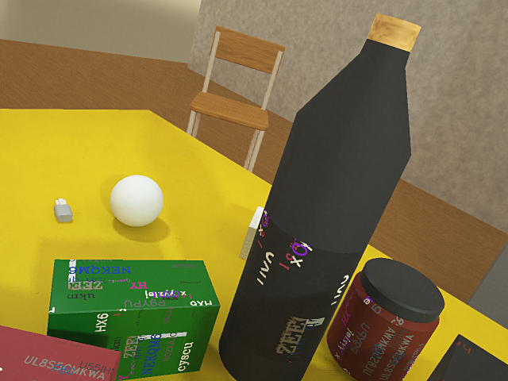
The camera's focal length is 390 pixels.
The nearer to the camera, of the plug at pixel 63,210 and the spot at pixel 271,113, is the plug at pixel 63,210.
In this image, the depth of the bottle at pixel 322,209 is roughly 266mm.
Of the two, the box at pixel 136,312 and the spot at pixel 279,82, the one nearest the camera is the box at pixel 136,312.
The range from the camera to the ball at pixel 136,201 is 470mm.
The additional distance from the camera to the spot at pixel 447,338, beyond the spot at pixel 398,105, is 233mm.
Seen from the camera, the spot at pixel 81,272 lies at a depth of 298mm.
